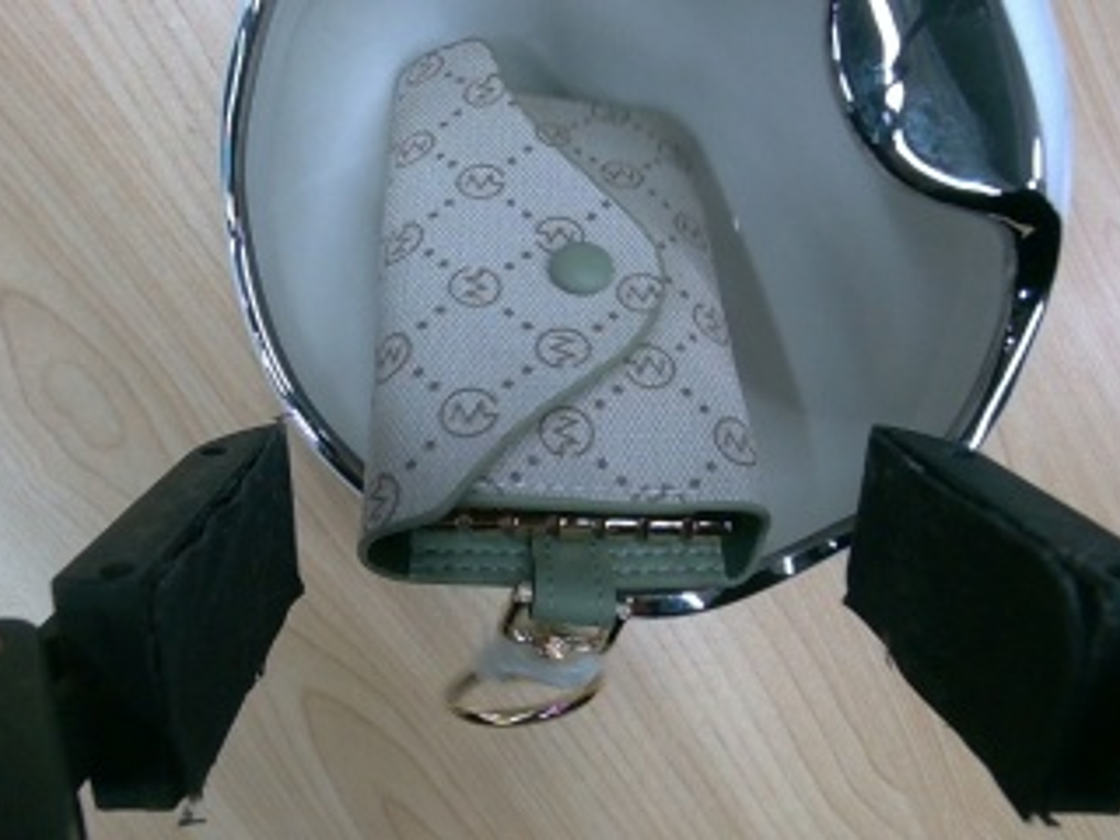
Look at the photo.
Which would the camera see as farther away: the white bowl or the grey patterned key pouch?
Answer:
My answer is the grey patterned key pouch.
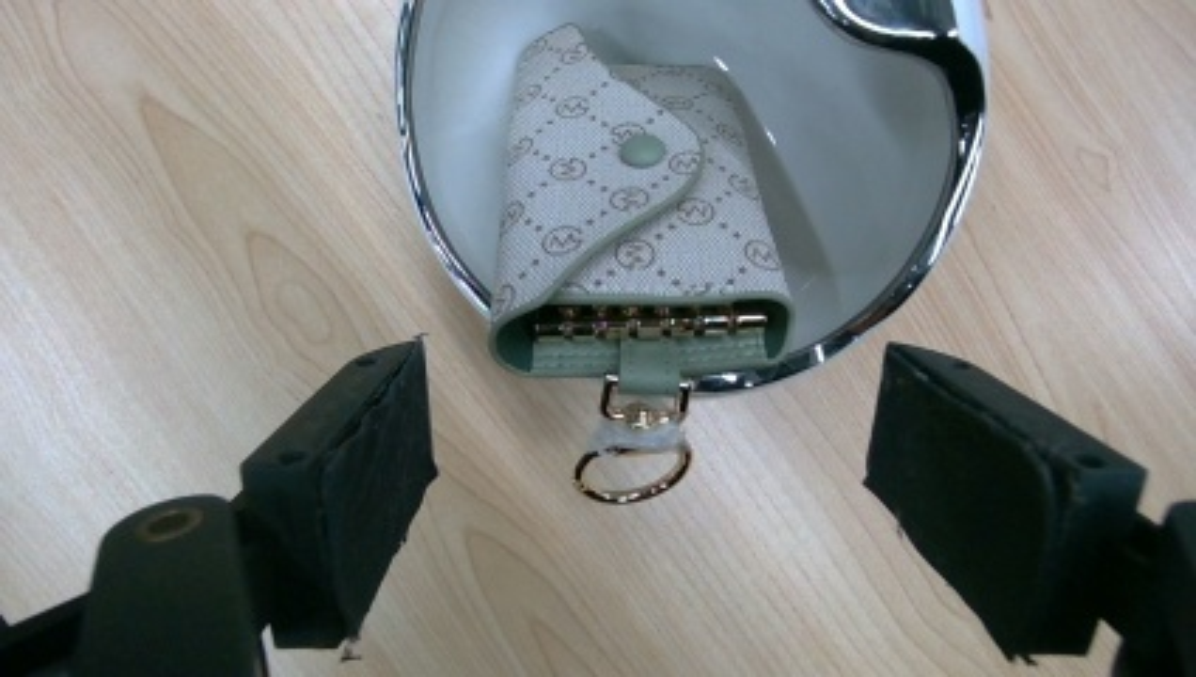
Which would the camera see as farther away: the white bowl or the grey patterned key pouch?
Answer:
My answer is the white bowl.
